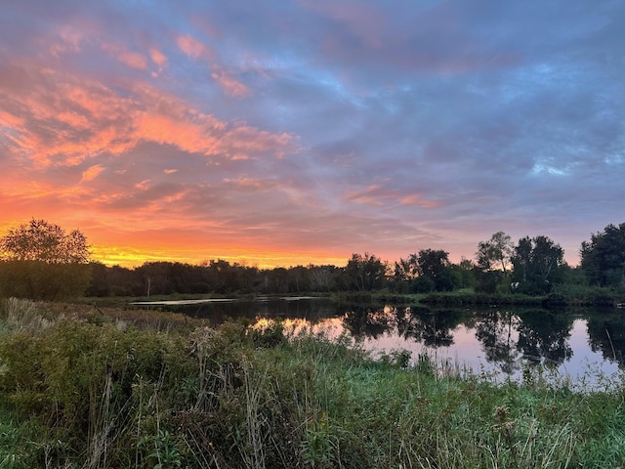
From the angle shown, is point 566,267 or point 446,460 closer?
point 446,460

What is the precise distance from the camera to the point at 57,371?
12.1ft

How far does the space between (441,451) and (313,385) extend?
1896 millimetres

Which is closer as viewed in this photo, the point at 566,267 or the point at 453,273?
the point at 566,267

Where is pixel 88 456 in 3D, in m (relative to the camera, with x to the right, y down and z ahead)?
(-1.82, 1.80, 3.31)

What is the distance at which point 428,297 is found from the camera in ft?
197

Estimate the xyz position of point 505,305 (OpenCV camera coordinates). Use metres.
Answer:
(24.28, 8.91, 51.41)

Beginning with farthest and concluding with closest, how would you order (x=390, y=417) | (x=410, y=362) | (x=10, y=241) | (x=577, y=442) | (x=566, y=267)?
(x=566, y=267) → (x=10, y=241) → (x=410, y=362) → (x=390, y=417) → (x=577, y=442)

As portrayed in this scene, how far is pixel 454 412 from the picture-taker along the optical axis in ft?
14.1

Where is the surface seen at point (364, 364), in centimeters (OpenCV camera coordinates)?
(137, 343, 1073)

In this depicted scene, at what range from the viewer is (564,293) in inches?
1932

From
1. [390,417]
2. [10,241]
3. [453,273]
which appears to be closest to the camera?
[390,417]

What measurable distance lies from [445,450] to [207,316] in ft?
85.7

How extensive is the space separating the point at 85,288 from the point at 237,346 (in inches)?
1218

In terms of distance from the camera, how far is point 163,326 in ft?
41.4

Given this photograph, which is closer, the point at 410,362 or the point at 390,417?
the point at 390,417

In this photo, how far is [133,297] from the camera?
5772 centimetres

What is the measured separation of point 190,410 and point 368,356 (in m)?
8.93

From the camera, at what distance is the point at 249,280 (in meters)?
77.4

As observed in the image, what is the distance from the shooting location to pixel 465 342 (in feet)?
71.5

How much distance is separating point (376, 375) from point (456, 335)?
58.2 feet

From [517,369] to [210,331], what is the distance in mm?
11406

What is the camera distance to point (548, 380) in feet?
25.4
